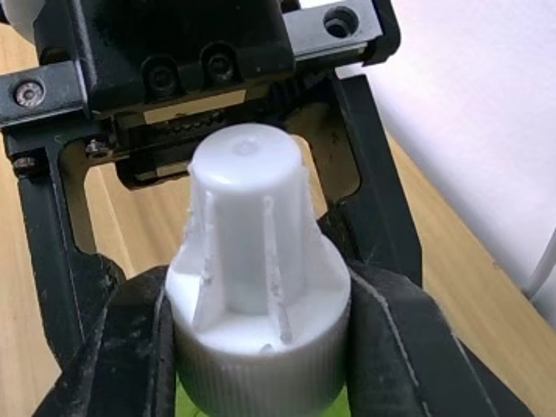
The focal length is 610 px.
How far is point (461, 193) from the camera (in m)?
0.37
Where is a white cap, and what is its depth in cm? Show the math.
Location: (257, 283)
Edge pixels: (167, 278), (348, 278)
Apparent span = 348 - 167 = 181 px
Actual span ≈ 2.5 cm
Depth = focal length × actual span / apparent span = 610 × 2.5 / 181 = 8.4 cm
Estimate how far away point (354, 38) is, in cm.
12.2
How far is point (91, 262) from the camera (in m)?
0.12
